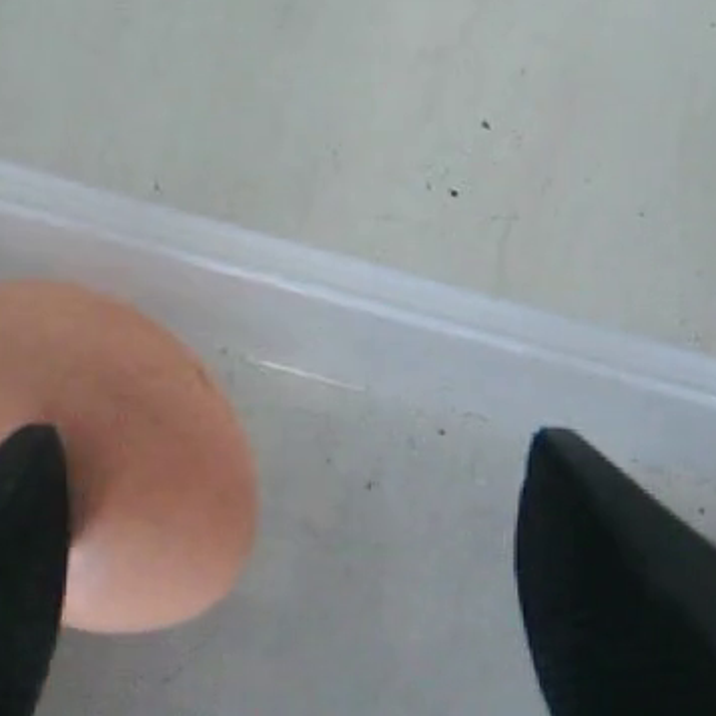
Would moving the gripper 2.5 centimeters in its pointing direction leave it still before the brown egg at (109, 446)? no
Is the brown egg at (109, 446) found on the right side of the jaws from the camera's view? no
